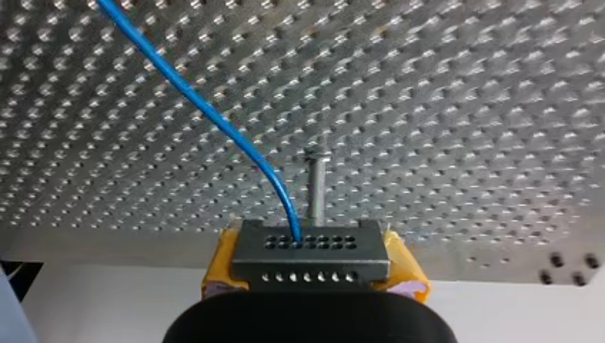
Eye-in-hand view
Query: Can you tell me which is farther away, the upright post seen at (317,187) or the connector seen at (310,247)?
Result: upright post
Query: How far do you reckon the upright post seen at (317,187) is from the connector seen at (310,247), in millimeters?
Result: 177
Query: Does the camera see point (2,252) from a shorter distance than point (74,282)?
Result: Yep
